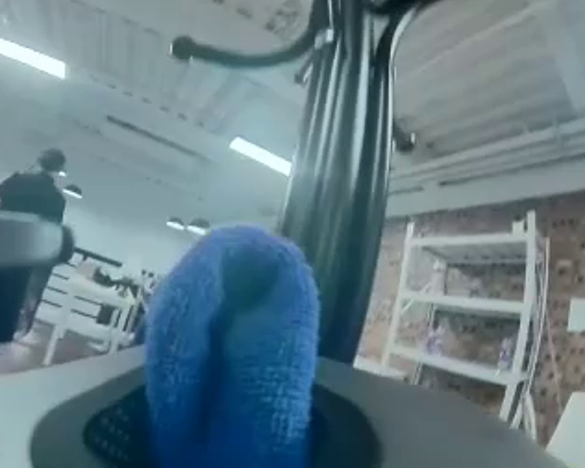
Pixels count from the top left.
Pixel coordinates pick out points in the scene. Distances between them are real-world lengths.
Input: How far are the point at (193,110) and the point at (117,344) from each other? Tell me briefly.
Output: approx 2.82 meters
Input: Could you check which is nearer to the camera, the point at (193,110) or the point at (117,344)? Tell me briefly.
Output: the point at (117,344)
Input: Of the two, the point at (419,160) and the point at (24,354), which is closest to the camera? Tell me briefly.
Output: The point at (24,354).
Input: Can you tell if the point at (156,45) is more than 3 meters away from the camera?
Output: no
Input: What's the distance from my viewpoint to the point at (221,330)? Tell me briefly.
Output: About 0.07 meters.
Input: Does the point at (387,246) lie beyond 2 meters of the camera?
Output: yes
